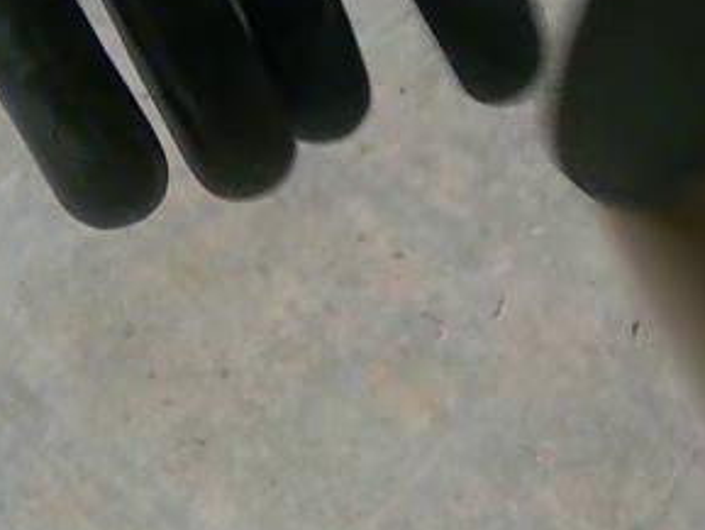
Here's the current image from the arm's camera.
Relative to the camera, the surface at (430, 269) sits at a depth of 46.5 centimeters.
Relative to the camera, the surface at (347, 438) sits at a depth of 46.9 centimeters.
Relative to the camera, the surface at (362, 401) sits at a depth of 46.8 centimeters.
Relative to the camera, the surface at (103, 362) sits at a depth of 47.6 centimeters.
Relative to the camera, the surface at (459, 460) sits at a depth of 46.5 centimeters.
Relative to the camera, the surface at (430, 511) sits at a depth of 46.6 centimeters.
